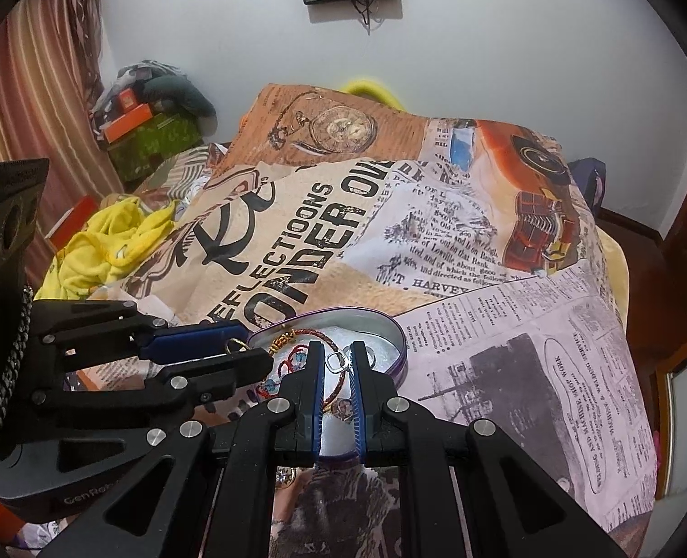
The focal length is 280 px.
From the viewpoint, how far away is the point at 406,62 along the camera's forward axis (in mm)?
939

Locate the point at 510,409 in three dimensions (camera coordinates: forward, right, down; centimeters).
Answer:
(14.5, 10.9, 8.4)

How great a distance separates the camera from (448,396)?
16.2 cm

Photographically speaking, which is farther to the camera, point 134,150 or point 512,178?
point 134,150

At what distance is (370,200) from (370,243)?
7.1 centimetres

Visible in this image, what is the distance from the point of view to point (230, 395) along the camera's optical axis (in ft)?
0.34

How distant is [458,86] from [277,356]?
51.92 inches

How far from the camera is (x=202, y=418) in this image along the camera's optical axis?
5.86 inches

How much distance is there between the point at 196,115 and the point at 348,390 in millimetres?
1744

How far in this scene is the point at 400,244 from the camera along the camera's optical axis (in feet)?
0.78

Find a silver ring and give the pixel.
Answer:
(338, 361)

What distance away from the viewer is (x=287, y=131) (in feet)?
1.60

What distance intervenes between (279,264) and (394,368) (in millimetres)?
146

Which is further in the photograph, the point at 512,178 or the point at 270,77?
the point at 270,77

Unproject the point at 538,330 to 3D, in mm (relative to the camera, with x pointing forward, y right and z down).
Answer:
(179, 154, 39)

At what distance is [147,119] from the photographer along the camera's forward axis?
3.271 feet

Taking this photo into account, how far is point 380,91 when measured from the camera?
1.07 m

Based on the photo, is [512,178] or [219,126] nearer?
[512,178]
